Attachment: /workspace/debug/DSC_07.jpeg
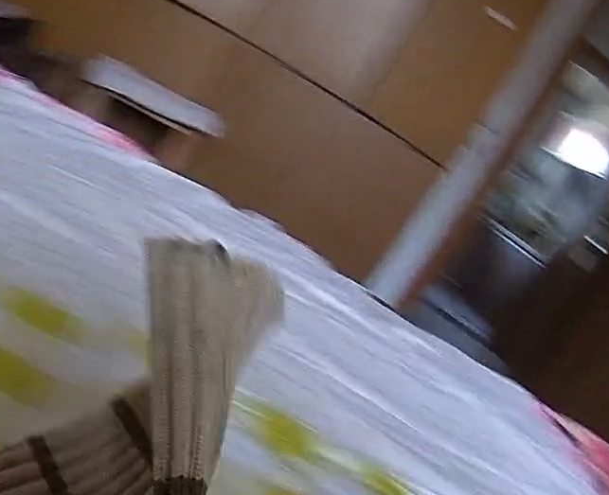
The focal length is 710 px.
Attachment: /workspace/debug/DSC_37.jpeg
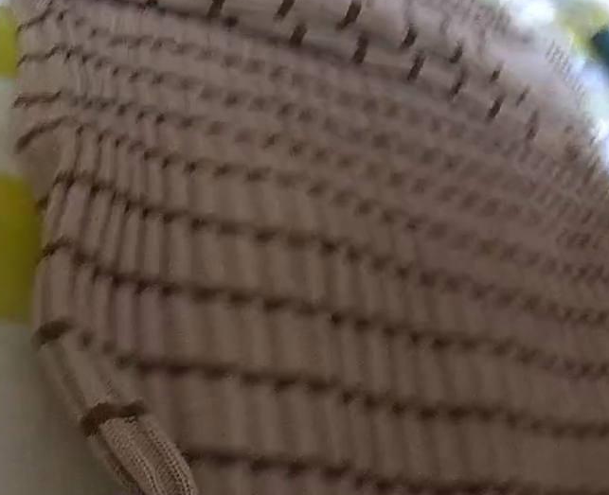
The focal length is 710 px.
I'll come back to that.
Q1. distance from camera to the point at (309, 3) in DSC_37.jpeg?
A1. 1.1 feet

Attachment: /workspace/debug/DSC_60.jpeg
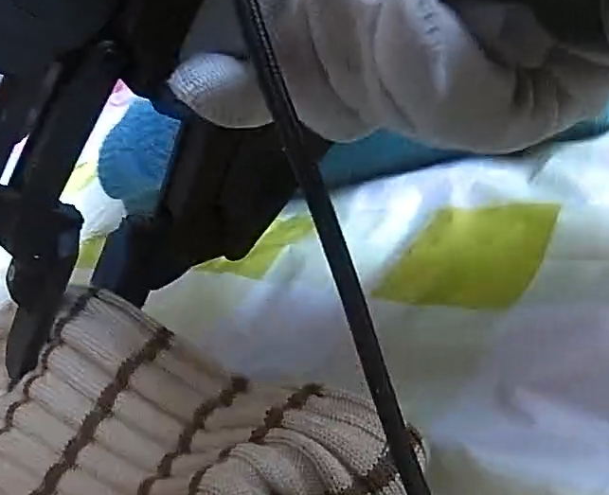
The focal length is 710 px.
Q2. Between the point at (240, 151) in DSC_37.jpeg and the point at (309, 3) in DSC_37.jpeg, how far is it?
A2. 0.4 feet

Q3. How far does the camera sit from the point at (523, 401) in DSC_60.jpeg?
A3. 0.6 feet

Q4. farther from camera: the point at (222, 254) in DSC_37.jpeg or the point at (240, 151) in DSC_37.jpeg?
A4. the point at (240, 151) in DSC_37.jpeg

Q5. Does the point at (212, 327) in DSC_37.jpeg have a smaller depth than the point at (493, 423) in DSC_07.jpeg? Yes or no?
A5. yes

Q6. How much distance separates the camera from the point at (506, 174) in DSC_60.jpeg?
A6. 1.0 feet

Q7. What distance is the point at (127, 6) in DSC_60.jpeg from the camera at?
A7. 0.5 feet

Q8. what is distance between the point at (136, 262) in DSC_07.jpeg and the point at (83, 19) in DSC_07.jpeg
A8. 5.4 feet

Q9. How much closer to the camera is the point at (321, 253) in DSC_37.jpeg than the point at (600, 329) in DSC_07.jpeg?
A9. 8.8 feet

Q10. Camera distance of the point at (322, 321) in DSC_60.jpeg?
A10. 0.8 feet

